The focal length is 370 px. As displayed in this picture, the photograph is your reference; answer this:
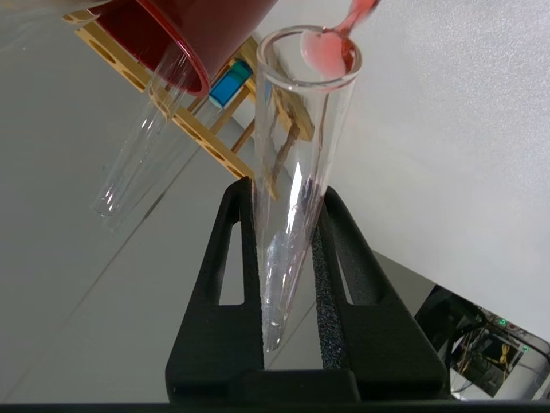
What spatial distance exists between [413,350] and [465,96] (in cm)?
17.5

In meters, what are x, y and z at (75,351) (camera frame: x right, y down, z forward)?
(-0.302, 0.220, 0.539)

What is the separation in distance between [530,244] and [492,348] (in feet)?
9.86

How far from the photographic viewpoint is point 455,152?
0.26 metres

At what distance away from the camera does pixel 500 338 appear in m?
2.78

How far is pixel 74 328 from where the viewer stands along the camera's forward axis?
529 millimetres

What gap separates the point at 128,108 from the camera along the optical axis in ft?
1.56

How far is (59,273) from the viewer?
495mm

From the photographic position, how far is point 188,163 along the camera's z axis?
554mm

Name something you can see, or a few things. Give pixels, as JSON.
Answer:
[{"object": "little pink-red liquid", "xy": [331, 48]}]

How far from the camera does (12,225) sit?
1.462 feet

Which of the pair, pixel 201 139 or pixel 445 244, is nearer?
pixel 201 139

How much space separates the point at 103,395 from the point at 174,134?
43.8cm

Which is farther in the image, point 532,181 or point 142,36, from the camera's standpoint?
point 532,181

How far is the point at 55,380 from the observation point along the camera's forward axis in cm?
53.5

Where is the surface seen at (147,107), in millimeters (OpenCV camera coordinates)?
(-174, -134, 490)

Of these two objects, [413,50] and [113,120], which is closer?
[413,50]

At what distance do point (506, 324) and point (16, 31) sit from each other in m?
3.29
